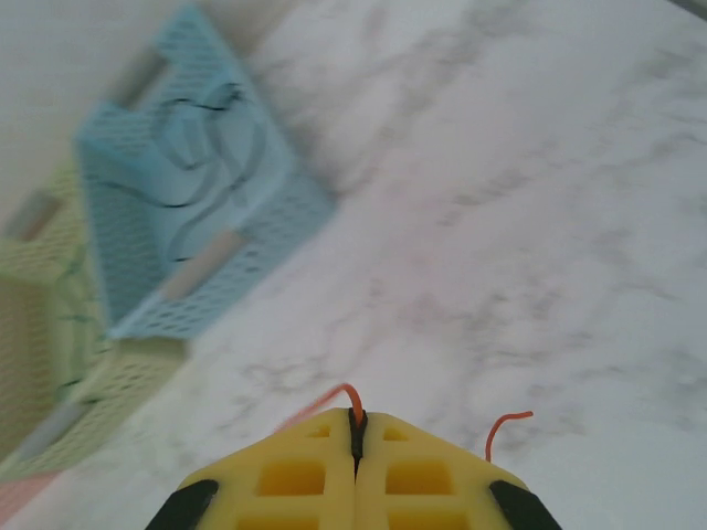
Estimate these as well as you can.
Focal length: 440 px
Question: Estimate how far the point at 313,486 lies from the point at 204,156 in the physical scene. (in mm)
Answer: about 469 millimetres

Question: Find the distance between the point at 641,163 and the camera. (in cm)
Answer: about 26.3 centimetres

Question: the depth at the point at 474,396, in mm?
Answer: about 275 millimetres

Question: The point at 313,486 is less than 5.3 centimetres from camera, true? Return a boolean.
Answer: false

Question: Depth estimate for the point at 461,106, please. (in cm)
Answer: about 33.9 centimetres

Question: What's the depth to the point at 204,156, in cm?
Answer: about 48.3 centimetres

